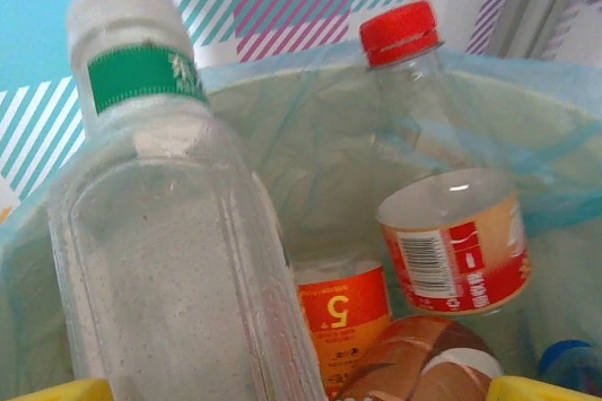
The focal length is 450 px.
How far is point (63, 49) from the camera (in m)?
0.257
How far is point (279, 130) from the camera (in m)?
0.203
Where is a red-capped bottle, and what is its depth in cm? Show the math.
Position in the image: (448, 210)
Edge pixels: (377, 213), (511, 176)
Size in pixels = sqrt((511 - 377)^2 + (213 - 176)^2) = 139 px
True size: about 5.8 cm
Depth = focal length * true size / size in pixels = 450 * 5.8 / 139 = 18.8 cm
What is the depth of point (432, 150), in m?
0.176
